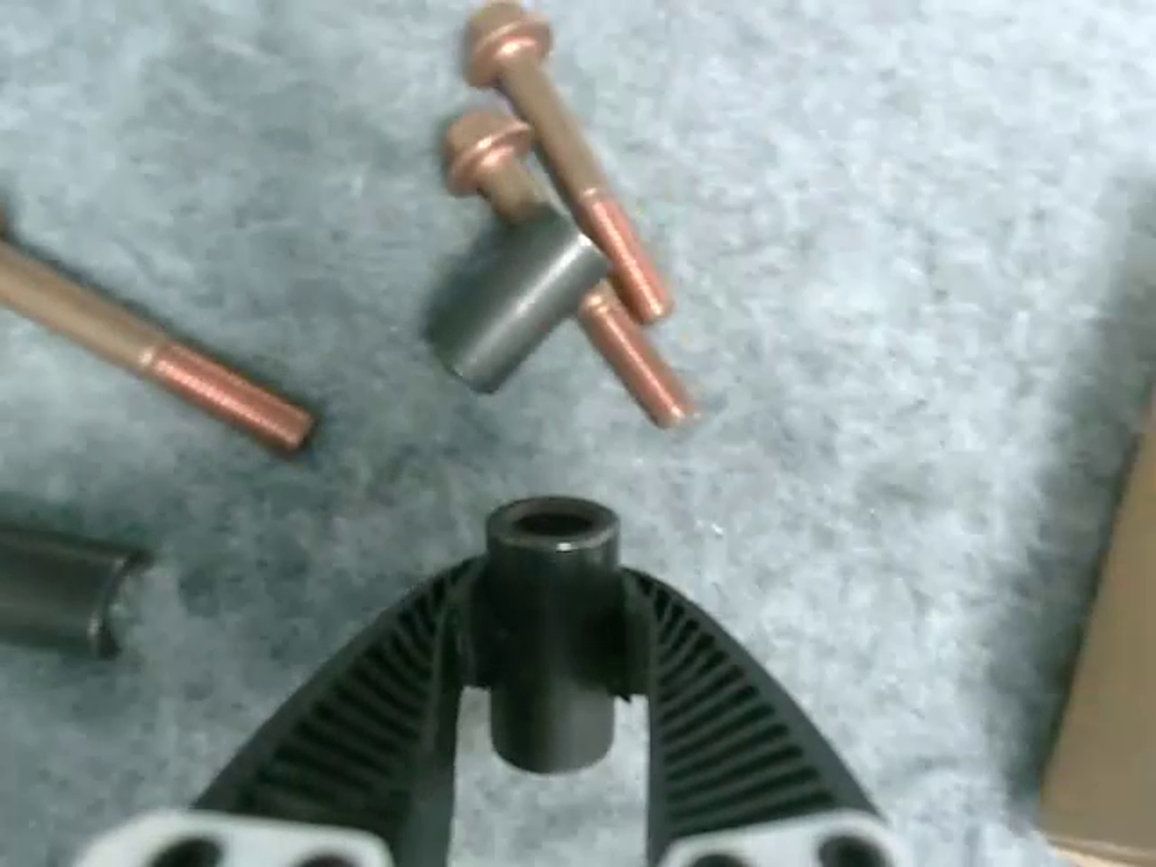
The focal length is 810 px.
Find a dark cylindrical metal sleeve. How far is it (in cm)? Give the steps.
Location: (535, 280)
Edge pixels: (447, 366), (580, 233)
Size in the image = √((580 - 447)² + (366 - 233)²) = 188 px
Physical size ≈ 3.4 cm
Depth = focal length × physical size / size in the image = 810 × 3.4 / 188 = 14.6 cm
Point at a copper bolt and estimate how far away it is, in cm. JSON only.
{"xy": [508, 40], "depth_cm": 16.7}
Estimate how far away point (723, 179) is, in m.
0.184
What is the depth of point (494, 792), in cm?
13.6
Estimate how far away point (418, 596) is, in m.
0.113
